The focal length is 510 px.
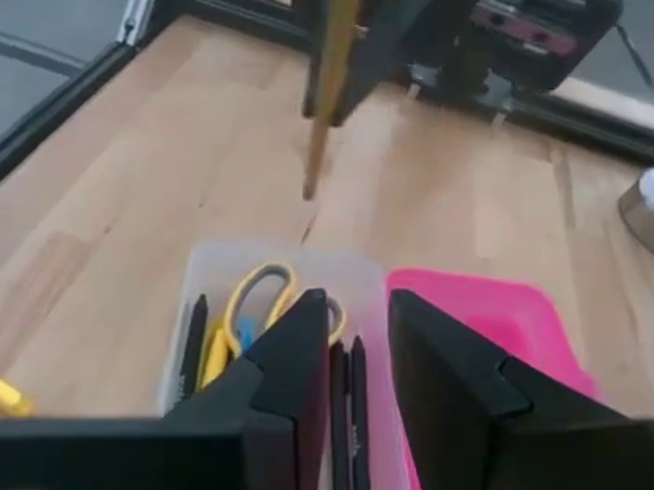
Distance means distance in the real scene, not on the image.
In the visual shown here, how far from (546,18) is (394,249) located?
241mm

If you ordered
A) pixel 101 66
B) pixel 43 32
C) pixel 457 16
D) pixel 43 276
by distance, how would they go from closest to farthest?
pixel 457 16 → pixel 43 276 → pixel 101 66 → pixel 43 32

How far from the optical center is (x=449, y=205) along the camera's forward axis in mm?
486

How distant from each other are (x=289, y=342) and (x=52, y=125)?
0.432 metres

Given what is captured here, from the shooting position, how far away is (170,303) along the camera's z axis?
34.1cm

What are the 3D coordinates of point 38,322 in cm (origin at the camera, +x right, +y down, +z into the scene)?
(-17.7, 4.7, 30.8)

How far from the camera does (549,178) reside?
562mm

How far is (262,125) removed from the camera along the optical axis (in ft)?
1.632

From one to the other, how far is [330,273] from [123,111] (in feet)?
0.845

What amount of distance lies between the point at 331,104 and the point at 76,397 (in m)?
0.222

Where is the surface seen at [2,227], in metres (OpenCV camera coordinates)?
(-0.226, -0.012, 0.346)

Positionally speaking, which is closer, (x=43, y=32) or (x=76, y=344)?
(x=76, y=344)

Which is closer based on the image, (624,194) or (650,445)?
(650,445)

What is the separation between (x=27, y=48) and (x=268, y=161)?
1.737 metres

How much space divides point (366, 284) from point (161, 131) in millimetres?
239

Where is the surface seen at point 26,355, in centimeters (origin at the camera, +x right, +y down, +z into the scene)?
(-17.6, 6.4, 29.4)

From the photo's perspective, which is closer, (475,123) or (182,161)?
(182,161)

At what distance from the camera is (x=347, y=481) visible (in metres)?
0.284

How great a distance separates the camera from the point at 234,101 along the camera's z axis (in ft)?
1.679

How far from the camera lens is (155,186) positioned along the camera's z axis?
16.03 inches

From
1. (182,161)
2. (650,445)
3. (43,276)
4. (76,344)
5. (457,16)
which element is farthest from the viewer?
(182,161)

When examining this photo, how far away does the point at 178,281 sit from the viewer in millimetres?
354

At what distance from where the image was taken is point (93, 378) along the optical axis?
0.295 metres
